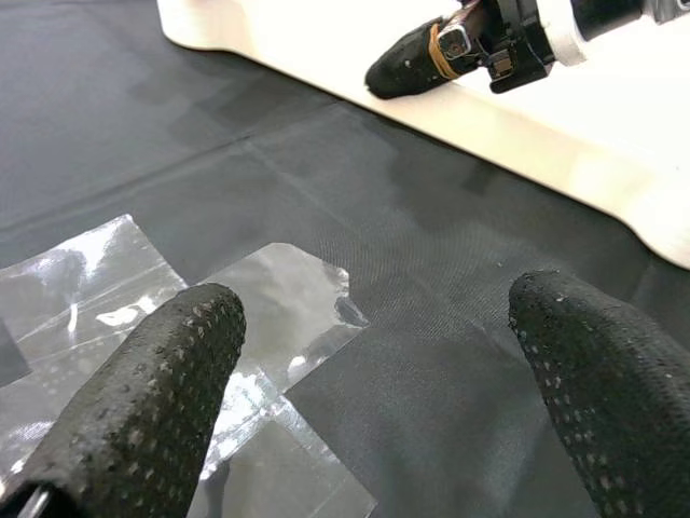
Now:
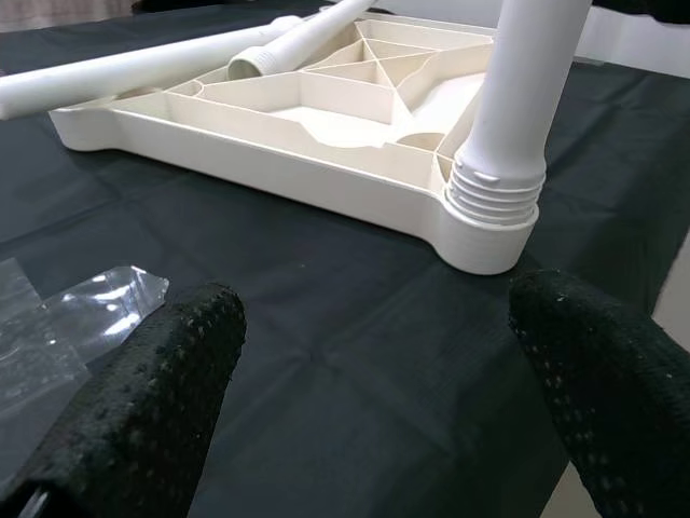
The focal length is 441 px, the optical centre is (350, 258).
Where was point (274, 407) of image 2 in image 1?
hidden
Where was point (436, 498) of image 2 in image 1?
out of view
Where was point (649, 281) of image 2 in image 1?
out of view
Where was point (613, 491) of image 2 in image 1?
on the gripper
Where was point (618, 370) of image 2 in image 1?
on the gripper
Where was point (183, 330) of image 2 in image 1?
on the gripper
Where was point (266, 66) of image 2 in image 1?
out of view
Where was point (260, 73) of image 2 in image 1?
out of view
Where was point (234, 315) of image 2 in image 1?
on the gripper
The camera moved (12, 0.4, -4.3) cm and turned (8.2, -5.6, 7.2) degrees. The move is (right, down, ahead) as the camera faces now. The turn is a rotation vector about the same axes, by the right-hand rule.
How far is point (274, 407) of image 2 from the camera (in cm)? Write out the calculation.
Match in image 1: hidden, so can't triangulate
Estimated depth: about 17.5 cm
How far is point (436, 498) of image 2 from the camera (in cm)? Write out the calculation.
Match in image 1: out of view, so can't triangulate
Estimated depth: about 15.3 cm
